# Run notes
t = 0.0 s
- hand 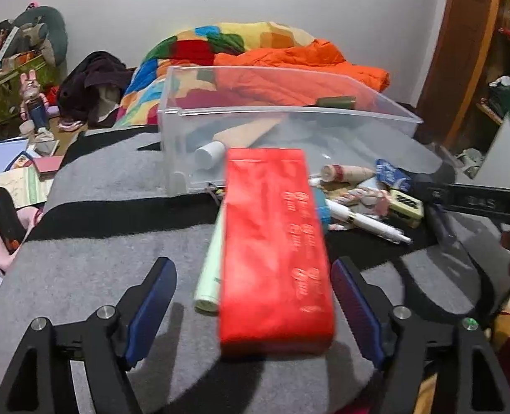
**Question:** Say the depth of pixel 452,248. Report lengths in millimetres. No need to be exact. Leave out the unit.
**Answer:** 182

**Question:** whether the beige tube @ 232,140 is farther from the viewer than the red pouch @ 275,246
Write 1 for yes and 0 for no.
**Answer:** 1

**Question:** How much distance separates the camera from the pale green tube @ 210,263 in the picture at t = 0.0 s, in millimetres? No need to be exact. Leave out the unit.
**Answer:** 144

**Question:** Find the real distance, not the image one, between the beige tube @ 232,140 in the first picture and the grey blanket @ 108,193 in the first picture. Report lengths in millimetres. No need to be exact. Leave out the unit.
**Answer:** 116

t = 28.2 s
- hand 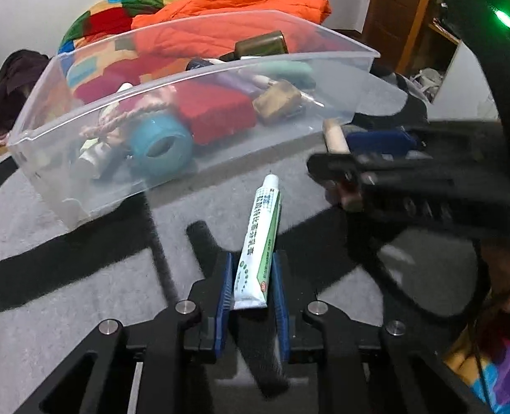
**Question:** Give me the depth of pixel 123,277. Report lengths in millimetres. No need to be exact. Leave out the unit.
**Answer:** 124

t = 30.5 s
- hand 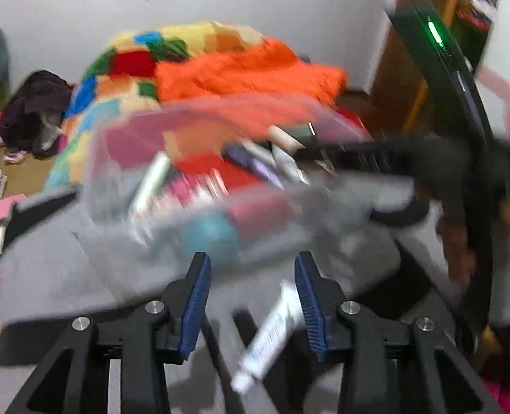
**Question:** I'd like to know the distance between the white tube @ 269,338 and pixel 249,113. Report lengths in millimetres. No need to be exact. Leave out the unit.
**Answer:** 237

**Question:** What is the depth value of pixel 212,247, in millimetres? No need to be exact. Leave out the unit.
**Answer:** 168

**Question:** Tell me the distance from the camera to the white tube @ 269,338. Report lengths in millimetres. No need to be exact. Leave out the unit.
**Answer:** 151

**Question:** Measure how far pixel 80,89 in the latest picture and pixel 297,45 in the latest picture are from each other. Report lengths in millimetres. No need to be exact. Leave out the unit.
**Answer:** 1682

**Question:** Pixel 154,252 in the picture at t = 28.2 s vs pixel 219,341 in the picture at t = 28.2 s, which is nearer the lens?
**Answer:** pixel 219,341 in the picture at t = 28.2 s

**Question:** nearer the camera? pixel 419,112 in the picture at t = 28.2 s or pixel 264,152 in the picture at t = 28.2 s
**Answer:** pixel 264,152 in the picture at t = 28.2 s

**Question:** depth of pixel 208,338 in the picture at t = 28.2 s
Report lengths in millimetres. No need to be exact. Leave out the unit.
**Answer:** 70

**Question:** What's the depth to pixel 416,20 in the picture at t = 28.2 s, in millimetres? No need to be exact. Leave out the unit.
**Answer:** 885

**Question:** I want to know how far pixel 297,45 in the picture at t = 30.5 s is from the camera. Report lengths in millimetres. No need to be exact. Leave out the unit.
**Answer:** 1694

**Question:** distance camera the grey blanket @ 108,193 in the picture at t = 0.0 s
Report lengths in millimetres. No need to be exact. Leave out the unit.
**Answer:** 195

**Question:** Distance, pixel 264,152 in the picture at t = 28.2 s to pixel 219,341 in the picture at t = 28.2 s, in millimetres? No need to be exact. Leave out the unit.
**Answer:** 142

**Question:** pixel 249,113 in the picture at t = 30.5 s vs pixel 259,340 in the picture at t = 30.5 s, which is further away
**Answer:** pixel 249,113 in the picture at t = 30.5 s

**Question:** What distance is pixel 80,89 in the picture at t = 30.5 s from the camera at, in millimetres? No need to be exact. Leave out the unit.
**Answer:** 582

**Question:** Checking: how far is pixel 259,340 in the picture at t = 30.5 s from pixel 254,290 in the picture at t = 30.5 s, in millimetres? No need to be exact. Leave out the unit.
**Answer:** 41

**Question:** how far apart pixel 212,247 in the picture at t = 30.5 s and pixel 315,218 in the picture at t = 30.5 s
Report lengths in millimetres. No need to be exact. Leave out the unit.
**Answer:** 88

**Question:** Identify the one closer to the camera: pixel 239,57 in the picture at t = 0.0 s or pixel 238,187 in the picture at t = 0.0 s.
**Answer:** pixel 238,187 in the picture at t = 0.0 s

